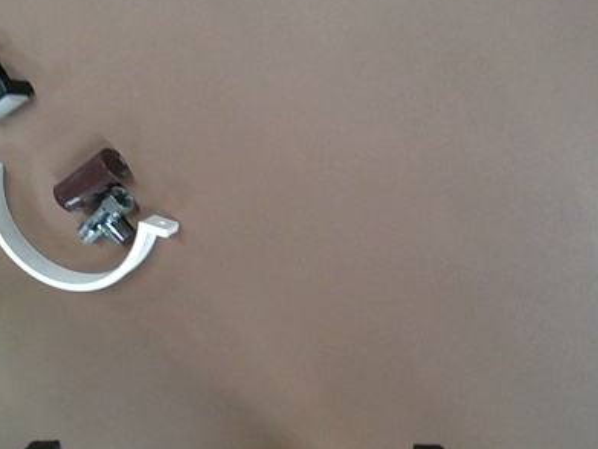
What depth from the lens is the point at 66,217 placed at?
0.53 meters

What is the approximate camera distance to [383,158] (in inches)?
17.97

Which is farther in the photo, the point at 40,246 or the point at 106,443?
the point at 106,443

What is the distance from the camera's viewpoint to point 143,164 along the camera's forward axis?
19.57 inches

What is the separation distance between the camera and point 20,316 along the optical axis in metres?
0.57

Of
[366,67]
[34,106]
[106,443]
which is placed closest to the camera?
[366,67]

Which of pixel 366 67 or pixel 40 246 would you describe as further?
pixel 40 246

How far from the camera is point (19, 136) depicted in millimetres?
513

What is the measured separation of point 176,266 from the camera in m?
0.52

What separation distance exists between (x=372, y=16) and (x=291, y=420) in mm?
356

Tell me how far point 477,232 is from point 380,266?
0.08 meters

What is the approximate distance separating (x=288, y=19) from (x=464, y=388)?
0.33m

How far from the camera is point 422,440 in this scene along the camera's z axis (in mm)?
524

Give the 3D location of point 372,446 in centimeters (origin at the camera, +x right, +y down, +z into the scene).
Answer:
(6.7, 20.4, 53.6)

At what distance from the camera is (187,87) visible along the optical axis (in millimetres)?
470

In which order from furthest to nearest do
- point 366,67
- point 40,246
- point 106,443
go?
point 106,443, point 40,246, point 366,67

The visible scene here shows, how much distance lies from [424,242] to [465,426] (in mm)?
173

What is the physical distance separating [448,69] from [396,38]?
1.68 inches

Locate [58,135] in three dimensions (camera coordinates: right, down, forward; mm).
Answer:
(-207, -77, 505)

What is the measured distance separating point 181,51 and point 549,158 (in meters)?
0.29

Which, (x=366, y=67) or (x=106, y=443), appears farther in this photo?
(x=106, y=443)

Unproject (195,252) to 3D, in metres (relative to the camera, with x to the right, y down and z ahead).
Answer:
(-0.091, 0.025, 0.512)

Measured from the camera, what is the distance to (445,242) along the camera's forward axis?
0.47 m
